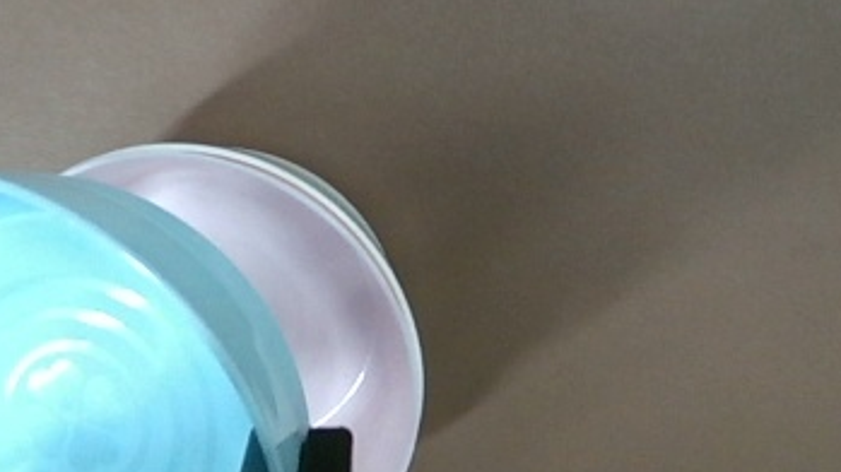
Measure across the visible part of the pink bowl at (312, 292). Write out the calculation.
Actual size ≈ 10.4 cm
Edges: (172, 143), (419, 437)
Size in the image = √((419 − 172)² + (437 − 143)²) = 384 px
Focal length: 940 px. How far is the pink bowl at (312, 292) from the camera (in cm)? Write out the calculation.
Distance from the camera = focal length × actual size / size in the image = 940 × 10.4 / 384 = 25.5 cm
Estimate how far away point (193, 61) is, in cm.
26.8
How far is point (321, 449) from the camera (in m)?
0.150
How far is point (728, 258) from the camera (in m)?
0.256
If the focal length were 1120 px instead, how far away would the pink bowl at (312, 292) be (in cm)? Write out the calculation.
Distance from the camera = focal length × actual size / size in the image = 1120 × 10.4 / 384 = 30.3 cm
